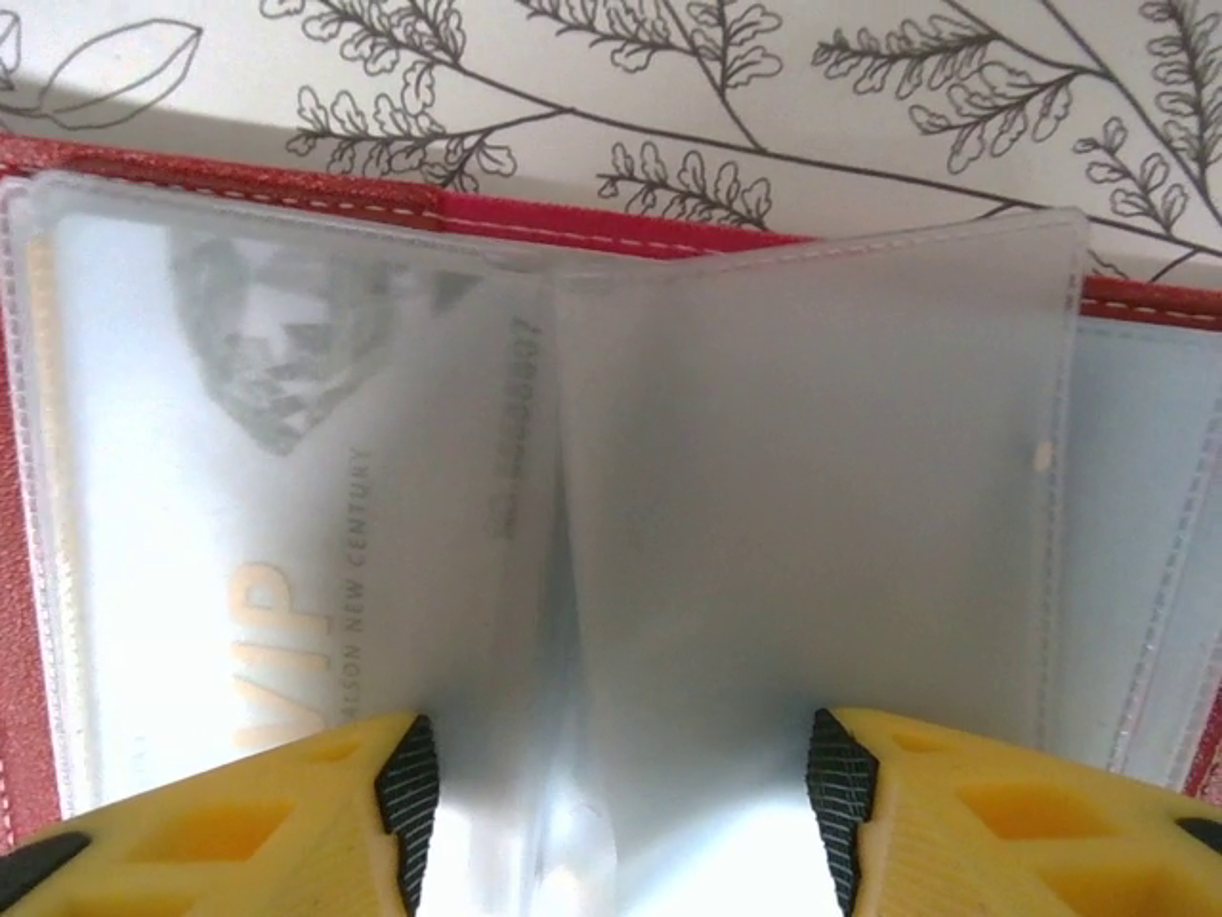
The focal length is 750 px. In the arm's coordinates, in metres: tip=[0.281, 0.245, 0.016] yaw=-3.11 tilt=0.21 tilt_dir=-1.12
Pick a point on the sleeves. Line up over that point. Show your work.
Sleeves: pixel (611, 805)
Where the gripper would land: (626, 742)
Gap right in the image ≈ -0.001 m
Gap up in the image ≈ -0.007 m
Image right, in the arm's axes = (cos(yaw), sin(yaw)) = (cos(-3.11), sin(-3.11)) = (-1.000, -0.032)
Image up, in the arm's axes = (-sin(yaw), cos(yaw)) = (0.032, -1.000)
Move = gap right * image right + gap up * image up = -0.001 * (-1.000, -0.032) + (-0.007) * (0.032, -1.000) = (0.001, 0.007) m
Goal = tip + move = (0.281, 0.245) + (0.001, 0.007) = (0.282, 0.252) m
Distance to move = sqrt(0.001^2 + 0.007^2) = 0.007 m
Lined up before moving (within 0.02 m)? 0.007 < 0.02, so yes
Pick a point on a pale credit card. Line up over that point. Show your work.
Pale credit card: pixel (251, 497)
Where the gripper would land: (626, 742)
Gap right in the image ≈ -0.041 m
Gap up in the image ≈ 0.033 m
Image right, in the arm's axes = (cos(yaw), sin(yaw)) = (cos(-3.11), sin(-3.11)) = (-1.000, -0.032)
Image up, in the arm's axes = (-sin(yaw), cos(yaw)) = (0.032, -1.000)
Move = gap right * image right + gap up * image up = -0.041 * (-1.000, -0.032) + 0.033 * (0.032, -1.000) = (0.042, -0.032) m
Goal = tip + move = (0.281, 0.245) + (0.042, -0.032) = (0.323, 0.213) m
Distance to move = sqrt(0.042^2 + (-0.032)^2) = 0.053 m
Lined up before moving (within 0.02 m)? 0.053 >= 0.02, so no
